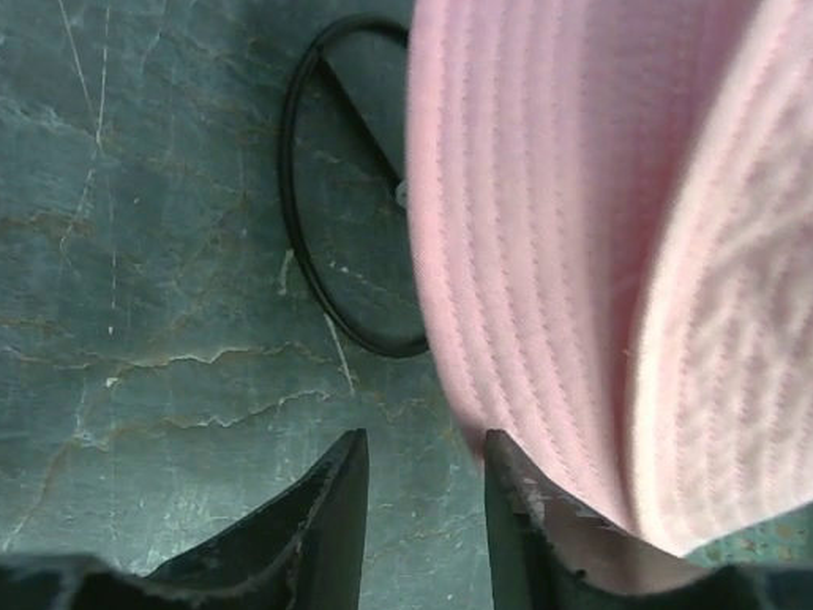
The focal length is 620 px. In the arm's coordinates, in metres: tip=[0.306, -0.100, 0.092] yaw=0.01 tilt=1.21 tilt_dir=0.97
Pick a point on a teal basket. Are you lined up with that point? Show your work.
Teal basket: pixel (809, 534)
Spot straight below the gripper: (205, 424)
Gap right in the image ≈ 0.325 m
Gap up in the image ≈ -0.092 m
Image right, in the arm's axes = (cos(yaw), sin(yaw)) = (cos(0.01), sin(0.01)) = (1.000, 0.010)
Image up, in the arm's axes = (-sin(yaw), cos(yaw)) = (-0.010, 1.000)
Move = gap right × image right + gap up × image up = 0.325 × (1.000, 0.010) + (-0.092) × (-0.010, 1.000) = (0.326, -0.089) m
Goal = tip + move = (0.306, -0.100) + (0.326, -0.089) = (0.632, -0.189) m
Length of the move = √(0.326² + (-0.089)²) = 0.338 m
Lined up (within 0.02 m)? 0.338 ≥ 0.02, so no
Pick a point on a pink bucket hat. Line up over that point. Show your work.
Pink bucket hat: pixel (668, 182)
Spot straight below the gripper: (205, 424)
Gap right in the image ≈ 0.010 m
Gap up in the image ≈ 0.056 m
Image right, in the arm's axes = (cos(yaw), sin(yaw)) = (cos(0.01), sin(0.01)) = (1.000, 0.010)
Image up, in the arm's axes = (-sin(yaw), cos(yaw)) = (-0.010, 1.000)
Move = gap right × image right + gap up × image up = 0.010 × (1.000, 0.010) + 0.056 × (-0.010, 1.000) = (0.009, 0.056) m
Goal = tip + move = (0.306, -0.100) + (0.009, 0.056) = (0.315, -0.044) m
Length of the move = √(0.009² + 0.056²) = 0.057 m
Lined up to begin with (within 0.02 m)? 0.057 ≥ 0.02, so no
